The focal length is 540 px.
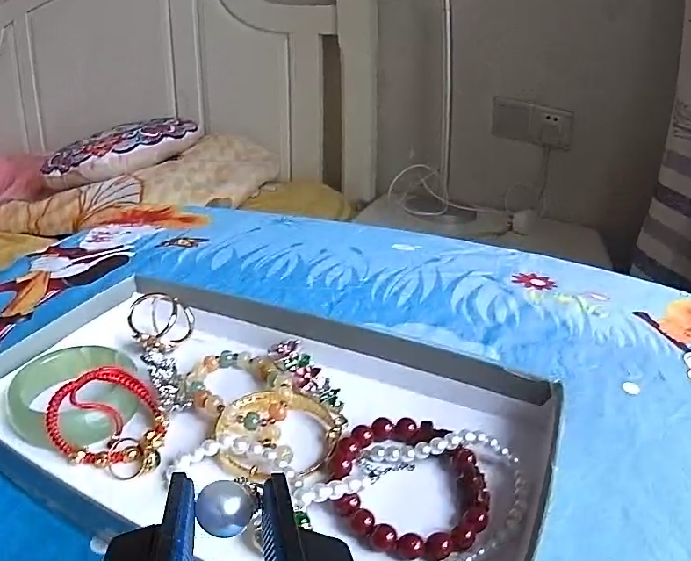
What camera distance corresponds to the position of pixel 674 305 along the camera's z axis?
44.7 cm

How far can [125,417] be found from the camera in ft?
0.841

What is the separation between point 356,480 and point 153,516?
90mm

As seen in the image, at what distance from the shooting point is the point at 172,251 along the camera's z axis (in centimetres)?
49.0

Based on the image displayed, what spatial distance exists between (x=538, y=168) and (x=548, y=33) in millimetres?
298

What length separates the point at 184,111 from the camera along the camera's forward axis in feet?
4.343

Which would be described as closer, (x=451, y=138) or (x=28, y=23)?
(x=451, y=138)

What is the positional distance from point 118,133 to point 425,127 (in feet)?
2.196

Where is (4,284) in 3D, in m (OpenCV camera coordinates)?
(-0.304, -0.004, 0.421)

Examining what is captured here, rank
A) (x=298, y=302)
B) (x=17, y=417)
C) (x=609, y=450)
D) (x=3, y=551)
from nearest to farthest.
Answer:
1. (x=3, y=551)
2. (x=17, y=417)
3. (x=609, y=450)
4. (x=298, y=302)

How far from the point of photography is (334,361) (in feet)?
1.052

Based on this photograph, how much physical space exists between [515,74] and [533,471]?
1.033 metres

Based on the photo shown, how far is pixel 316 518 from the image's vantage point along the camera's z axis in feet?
0.709

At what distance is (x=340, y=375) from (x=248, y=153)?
998 millimetres

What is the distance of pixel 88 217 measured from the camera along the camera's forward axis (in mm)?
971

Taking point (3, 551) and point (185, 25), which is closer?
point (3, 551)

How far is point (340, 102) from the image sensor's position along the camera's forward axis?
1213mm

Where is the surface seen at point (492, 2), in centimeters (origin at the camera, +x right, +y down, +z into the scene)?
(34.1, -59.7, 103.1)

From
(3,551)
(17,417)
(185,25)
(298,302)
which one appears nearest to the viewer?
(3,551)

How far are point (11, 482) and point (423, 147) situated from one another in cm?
111.8

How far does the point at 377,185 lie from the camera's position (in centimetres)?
126.7

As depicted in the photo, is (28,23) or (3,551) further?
(28,23)

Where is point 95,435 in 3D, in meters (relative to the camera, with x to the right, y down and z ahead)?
(-0.125, 0.077, 0.244)
